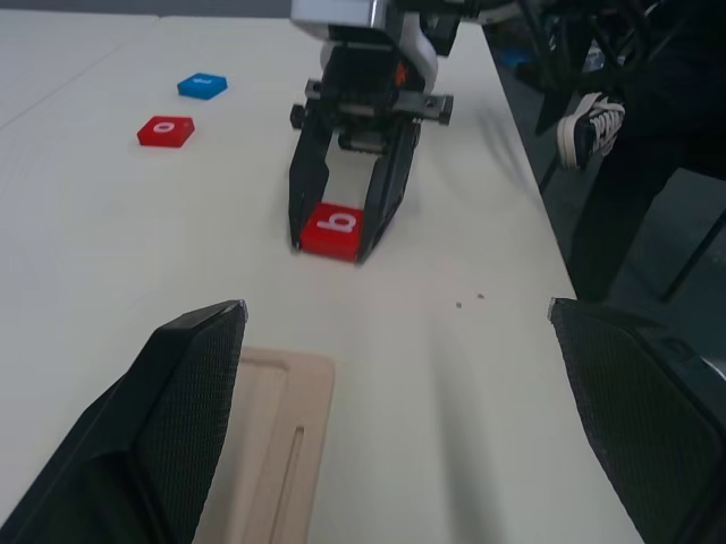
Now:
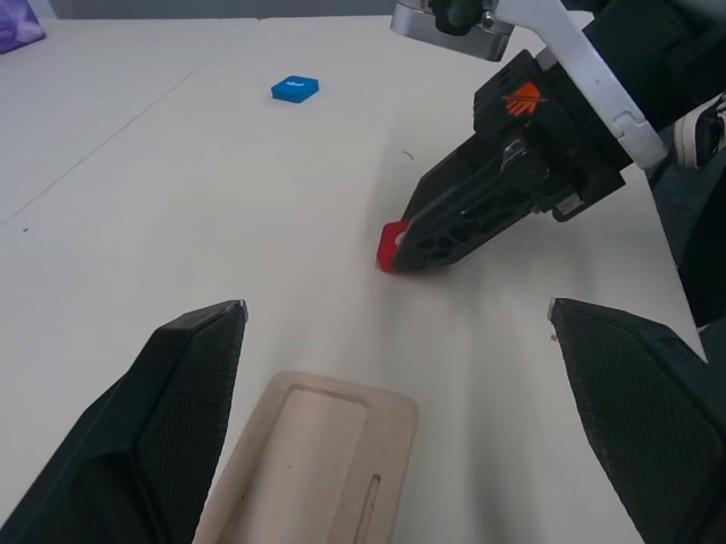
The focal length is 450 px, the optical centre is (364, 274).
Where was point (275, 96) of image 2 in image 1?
[181, 93]
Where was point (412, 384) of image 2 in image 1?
[329, 347]
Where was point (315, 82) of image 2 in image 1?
[223, 79]
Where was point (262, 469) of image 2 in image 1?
hidden
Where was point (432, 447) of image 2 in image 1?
[351, 398]
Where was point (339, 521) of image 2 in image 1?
[266, 472]
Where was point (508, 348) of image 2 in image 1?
[416, 309]
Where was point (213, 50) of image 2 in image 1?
[112, 47]
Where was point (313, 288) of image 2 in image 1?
[230, 268]
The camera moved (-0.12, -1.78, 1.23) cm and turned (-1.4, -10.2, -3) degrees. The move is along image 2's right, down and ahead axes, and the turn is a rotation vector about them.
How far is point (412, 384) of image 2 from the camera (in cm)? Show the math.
In image 1: (329, 347)
Lens distortion: small
With the camera's turn undone = (329, 347) rotated by (1.4, 10.2, 3) degrees = (406, 336)
Shift in y = 336 - 384 = -48 px
Pixels from centre = 336 - 274 = 62 px
Depth = (focal length * move down - pixels from centre * move ahead) / shift = (450 * (-1.78) - 62 * 1.23) / (-48) = (-801 - 76.26) / (-48) = -877.26 / (-48) = 18.3 cm
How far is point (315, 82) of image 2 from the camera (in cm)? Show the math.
In image 1: (223, 79)
Lens distortion: small
With the camera's turn undone = (223, 79) rotated by (1.4, 10.2, 3) degrees = (316, 68)
Shift in y = 68 - 82 = -14 px
Pixels from centre = 68 - 274 = -206 px
Depth = (focal length * move down - pixels from centre * move ahead) / shift = (450 * (-1.78) - (-206) * 1.23) / (-14) = (-801 - (-253.38)) / (-14) = -547.62 / (-14) = 39.1 cm
